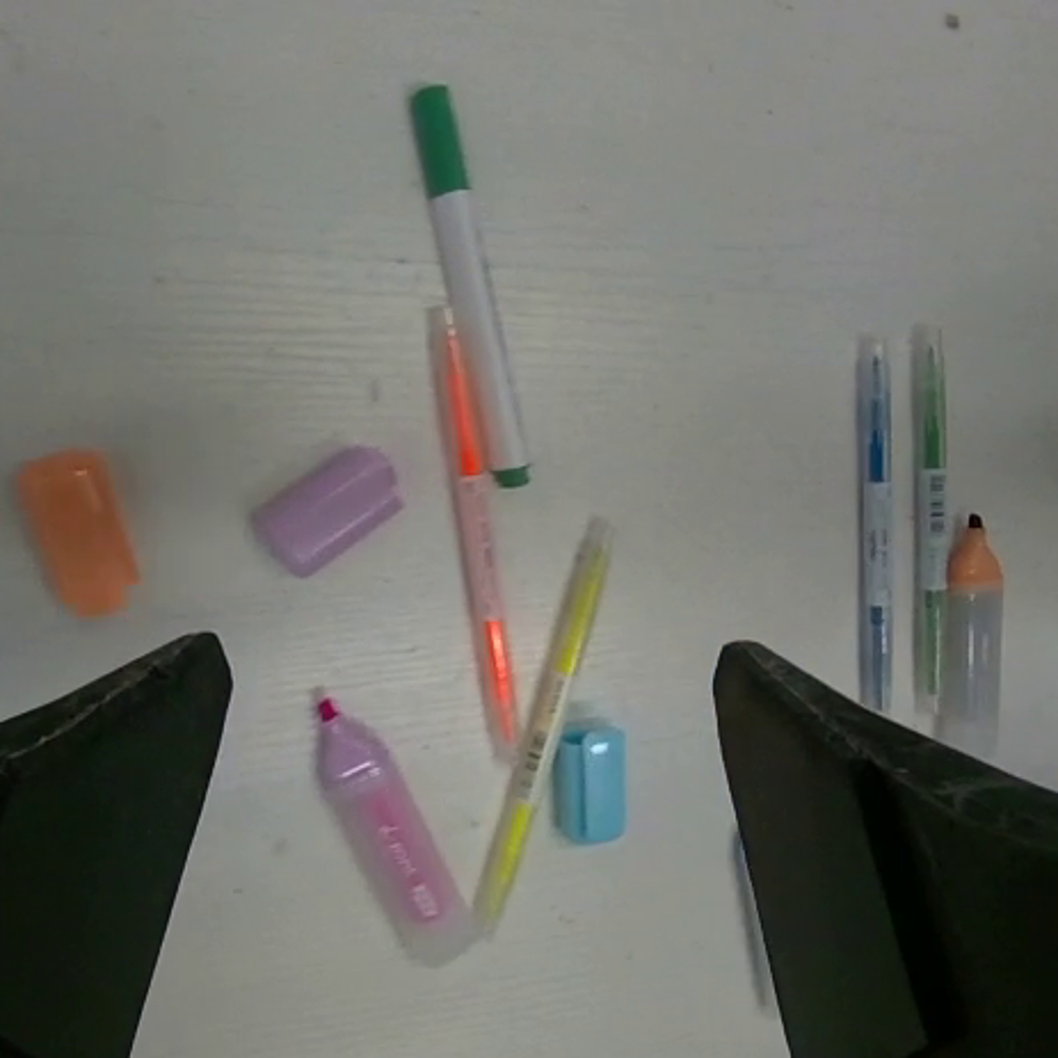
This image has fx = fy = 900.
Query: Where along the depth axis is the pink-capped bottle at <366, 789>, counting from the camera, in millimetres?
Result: 287mm
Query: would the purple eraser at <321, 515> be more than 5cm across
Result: no
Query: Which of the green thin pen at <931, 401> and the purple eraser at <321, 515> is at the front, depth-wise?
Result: the purple eraser
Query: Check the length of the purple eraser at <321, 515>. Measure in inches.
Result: 1.7in
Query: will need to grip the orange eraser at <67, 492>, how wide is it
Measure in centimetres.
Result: 2.3cm
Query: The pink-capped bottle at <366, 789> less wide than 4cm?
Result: yes
